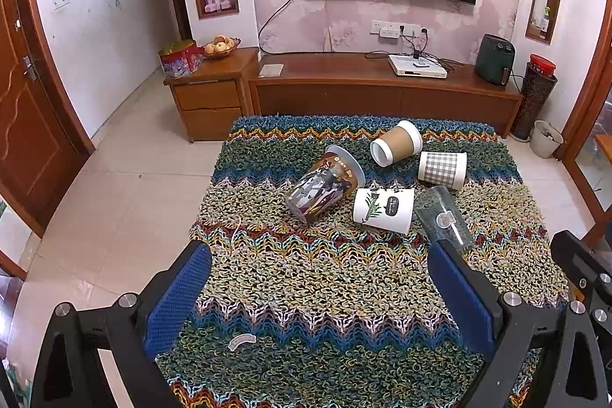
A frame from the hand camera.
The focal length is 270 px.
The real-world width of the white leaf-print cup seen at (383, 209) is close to 5.8 centimeters.
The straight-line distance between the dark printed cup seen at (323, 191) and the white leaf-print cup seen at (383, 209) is 9.2 centimeters.
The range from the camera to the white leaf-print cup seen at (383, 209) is 37.0 centimeters.
